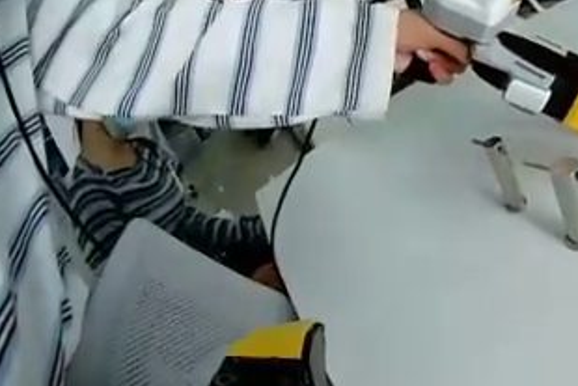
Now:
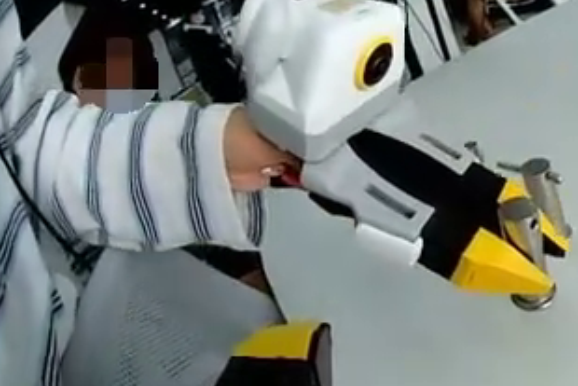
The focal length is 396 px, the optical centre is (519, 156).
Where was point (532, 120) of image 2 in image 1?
hidden
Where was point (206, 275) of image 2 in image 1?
[218, 273]
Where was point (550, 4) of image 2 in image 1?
out of view
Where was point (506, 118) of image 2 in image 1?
hidden
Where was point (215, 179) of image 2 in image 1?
moved
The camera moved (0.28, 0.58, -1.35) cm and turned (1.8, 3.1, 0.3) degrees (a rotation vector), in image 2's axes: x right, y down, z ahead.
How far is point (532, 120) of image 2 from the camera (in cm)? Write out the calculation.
Match in image 1: hidden, so can't triangulate
Depth: about 44.5 cm
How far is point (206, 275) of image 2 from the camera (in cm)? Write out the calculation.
Match in image 1: (218, 273)
Lens distortion: too large to triangulate
Depth: about 25.2 cm
